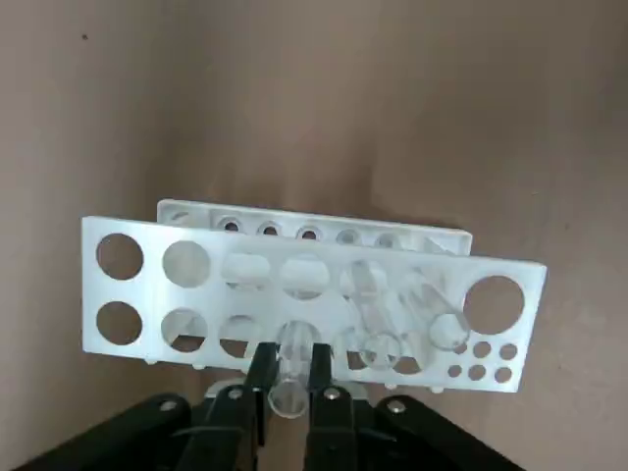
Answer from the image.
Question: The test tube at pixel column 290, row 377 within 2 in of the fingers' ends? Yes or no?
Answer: yes

